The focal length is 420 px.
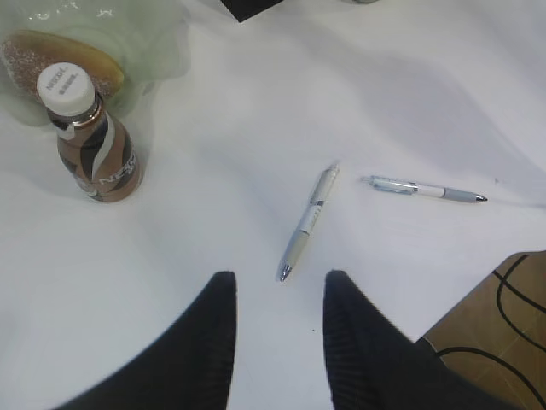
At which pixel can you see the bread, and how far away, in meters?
[51, 55], 0.390 meters

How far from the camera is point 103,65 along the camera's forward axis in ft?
1.347

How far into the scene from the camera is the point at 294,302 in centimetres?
41.3

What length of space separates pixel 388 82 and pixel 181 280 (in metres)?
0.343

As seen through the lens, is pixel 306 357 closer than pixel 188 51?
Yes

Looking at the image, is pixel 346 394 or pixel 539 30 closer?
pixel 346 394

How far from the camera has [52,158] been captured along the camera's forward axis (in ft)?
1.382

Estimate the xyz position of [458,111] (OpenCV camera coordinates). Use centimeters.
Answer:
(23.1, -9.9, 52.7)

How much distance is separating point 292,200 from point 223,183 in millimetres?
76

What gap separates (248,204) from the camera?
44.0cm

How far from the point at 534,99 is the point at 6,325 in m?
0.647

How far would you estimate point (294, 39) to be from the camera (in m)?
0.524

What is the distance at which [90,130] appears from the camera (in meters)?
0.304

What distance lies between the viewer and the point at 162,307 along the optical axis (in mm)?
391

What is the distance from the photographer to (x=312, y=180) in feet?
1.513

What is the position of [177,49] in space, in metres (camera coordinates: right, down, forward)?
(-0.110, -0.161, 0.483)

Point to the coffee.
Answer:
(93, 146)

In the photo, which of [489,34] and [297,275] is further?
[489,34]

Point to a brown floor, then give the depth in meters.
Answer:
(494, 325), 1.168 meters

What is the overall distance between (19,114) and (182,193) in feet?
0.525
